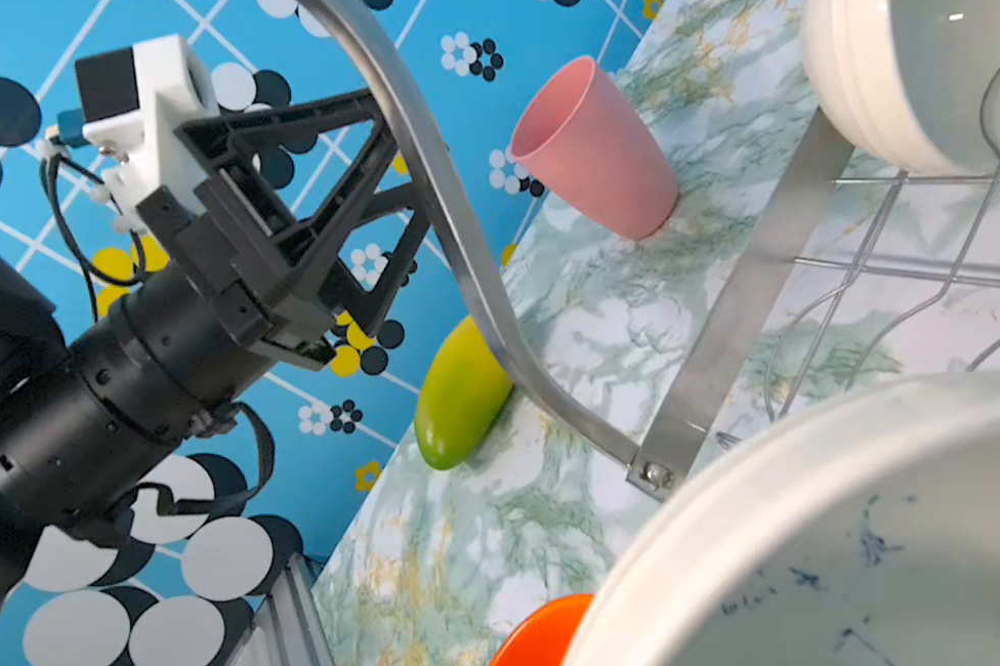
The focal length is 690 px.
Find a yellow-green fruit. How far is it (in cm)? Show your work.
Pixel: (466, 386)
Edges: (425, 377), (495, 418)
Apparent span = √((495 − 425)² + (418 − 377)²) = 81 px
Real span ≈ 5.8 cm
Depth = focal length × real span / apparent span = 690 × 5.8 / 81 = 49.4 cm
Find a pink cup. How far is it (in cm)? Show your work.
Pixel: (583, 139)
Edges: (535, 96), (674, 204)
Apparent span = √((674 − 535)² + (204 − 96)²) = 176 px
Real span ≈ 12.1 cm
Depth = focal length × real span / apparent span = 690 × 12.1 / 176 = 47.4 cm
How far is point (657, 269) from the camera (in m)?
0.456
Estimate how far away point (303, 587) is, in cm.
63.6
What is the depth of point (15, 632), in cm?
60.2
